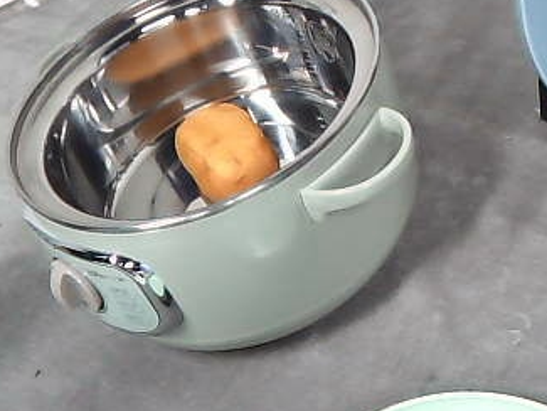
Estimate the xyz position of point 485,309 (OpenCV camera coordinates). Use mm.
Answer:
(130, 63, 458)

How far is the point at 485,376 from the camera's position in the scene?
16.81 inches

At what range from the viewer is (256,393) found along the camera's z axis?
467 millimetres

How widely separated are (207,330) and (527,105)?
29.7 cm

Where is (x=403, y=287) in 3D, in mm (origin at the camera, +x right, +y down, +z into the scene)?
(84, 53, 489)

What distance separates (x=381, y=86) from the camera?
437mm

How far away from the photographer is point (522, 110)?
568mm

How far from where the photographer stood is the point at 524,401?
1.253ft

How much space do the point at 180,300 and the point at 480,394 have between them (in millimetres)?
173

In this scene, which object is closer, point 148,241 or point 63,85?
point 148,241

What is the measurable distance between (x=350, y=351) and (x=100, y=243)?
0.166 meters

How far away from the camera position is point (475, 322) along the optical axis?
45.4 centimetres

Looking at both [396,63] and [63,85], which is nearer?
[63,85]

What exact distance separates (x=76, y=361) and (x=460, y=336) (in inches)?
10.43

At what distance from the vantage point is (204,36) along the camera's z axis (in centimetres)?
55.6

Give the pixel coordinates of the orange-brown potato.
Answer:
(228, 155)

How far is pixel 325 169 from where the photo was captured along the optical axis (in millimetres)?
406

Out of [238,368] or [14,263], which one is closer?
[238,368]
